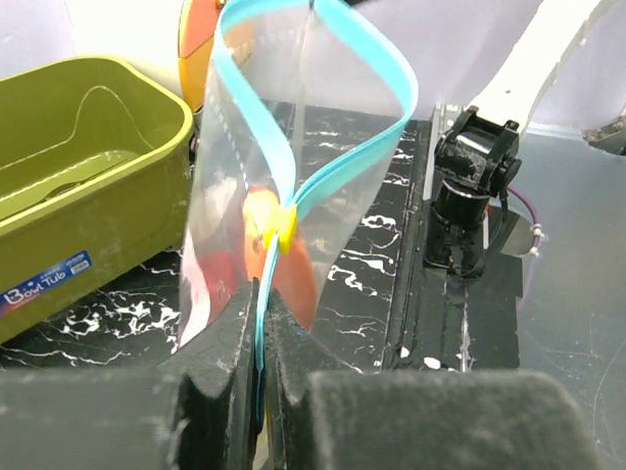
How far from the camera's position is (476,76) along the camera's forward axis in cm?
77.6

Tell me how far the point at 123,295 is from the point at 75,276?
0.241 ft

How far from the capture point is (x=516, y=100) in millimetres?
507

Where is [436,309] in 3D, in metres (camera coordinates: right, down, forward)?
(0.138, 0.084, 0.517)

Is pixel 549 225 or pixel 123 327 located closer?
pixel 123 327

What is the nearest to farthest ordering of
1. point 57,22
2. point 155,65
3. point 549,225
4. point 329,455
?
point 329,455
point 155,65
point 549,225
point 57,22

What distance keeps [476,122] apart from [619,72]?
1.217 feet

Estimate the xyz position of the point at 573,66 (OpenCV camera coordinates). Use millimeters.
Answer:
(401, -261, 729)

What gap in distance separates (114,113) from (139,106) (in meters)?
0.067

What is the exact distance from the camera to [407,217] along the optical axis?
622 millimetres

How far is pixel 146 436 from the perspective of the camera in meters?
0.034

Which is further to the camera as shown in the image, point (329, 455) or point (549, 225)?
point (549, 225)

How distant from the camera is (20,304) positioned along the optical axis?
0.404 metres

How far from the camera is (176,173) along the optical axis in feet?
1.496

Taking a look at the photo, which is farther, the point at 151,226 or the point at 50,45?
the point at 50,45

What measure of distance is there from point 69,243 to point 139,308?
11.9 centimetres

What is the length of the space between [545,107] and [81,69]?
2.396ft

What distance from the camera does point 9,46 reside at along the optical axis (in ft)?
2.384

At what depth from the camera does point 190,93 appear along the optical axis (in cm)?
58.7

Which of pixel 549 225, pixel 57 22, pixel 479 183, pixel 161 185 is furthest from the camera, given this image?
pixel 57 22

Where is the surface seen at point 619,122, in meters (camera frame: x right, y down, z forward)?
(0.488, -0.181, 0.759)

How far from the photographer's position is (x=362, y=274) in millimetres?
544

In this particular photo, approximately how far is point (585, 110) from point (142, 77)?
0.701 metres
